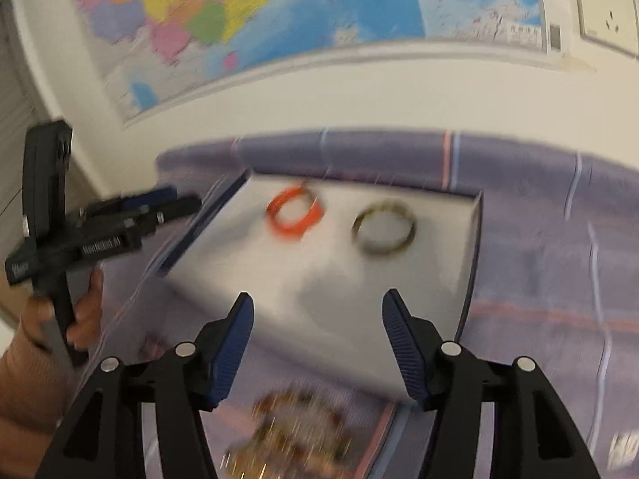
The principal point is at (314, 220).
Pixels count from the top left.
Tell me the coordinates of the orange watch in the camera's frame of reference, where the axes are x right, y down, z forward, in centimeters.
(-2.3, 0.0, 27.6)
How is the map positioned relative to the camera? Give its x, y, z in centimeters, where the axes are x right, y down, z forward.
(-31.0, -37.0, 32.7)
